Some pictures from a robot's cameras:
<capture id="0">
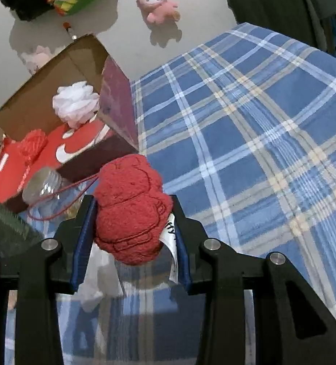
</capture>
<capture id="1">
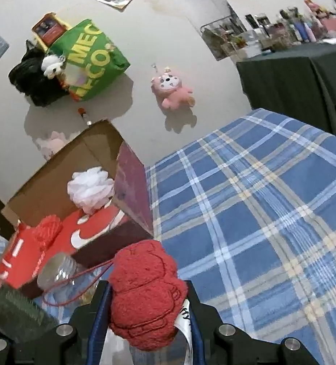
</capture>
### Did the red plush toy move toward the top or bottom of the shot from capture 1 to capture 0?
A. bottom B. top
B. top

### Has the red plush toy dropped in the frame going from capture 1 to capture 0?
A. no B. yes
A. no

